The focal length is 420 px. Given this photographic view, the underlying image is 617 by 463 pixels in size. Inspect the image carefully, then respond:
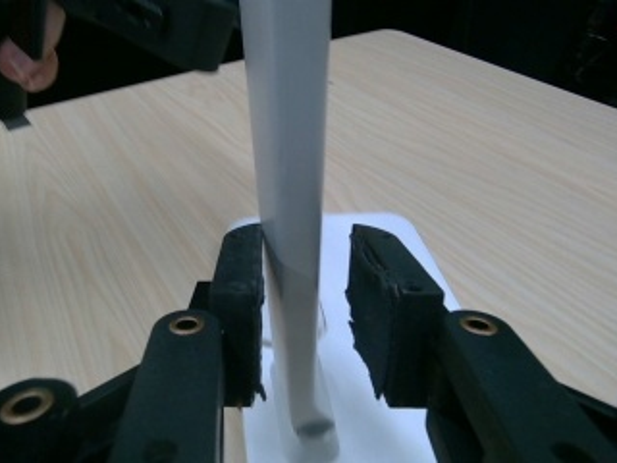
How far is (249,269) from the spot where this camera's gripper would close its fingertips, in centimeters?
3.4

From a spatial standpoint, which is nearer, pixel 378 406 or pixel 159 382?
pixel 159 382

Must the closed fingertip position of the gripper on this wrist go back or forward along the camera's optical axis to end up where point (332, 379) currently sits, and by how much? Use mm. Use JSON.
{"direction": "forward", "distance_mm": 82}

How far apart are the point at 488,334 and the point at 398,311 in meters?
0.01

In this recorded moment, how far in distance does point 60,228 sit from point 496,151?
0.36 m

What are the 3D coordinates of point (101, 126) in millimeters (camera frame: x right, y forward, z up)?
(-197, 379, 100)

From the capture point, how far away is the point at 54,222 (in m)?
0.28

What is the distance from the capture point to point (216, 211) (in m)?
0.30

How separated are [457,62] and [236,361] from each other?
0.57 meters

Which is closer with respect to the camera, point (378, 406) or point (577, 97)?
point (378, 406)

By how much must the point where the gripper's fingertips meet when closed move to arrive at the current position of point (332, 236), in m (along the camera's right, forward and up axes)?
(0.017, 0.170, 0.005)

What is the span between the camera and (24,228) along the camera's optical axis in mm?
270

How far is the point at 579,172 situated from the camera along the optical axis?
369mm

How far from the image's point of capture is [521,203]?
329 mm

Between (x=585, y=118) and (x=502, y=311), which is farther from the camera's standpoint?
(x=585, y=118)

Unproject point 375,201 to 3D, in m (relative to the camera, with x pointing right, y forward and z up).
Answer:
(0.049, 0.319, 0.022)

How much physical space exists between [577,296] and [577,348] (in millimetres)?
41

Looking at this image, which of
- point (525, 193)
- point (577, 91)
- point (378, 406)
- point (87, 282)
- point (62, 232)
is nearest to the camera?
point (378, 406)

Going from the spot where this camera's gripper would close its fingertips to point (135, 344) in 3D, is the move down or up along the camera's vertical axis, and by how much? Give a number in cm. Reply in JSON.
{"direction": "down", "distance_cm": 5.1}

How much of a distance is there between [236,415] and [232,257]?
13.2cm

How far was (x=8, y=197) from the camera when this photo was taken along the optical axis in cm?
29.2

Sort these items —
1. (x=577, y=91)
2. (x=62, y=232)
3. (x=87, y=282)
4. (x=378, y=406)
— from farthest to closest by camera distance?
(x=577, y=91) → (x=62, y=232) → (x=87, y=282) → (x=378, y=406)

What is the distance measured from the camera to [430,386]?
0.264 feet

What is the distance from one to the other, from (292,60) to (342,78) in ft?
1.51

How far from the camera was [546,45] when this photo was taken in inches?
62.02

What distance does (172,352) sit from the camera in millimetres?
60

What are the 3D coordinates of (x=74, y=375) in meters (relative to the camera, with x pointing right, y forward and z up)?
(-0.118, 0.198, -0.072)
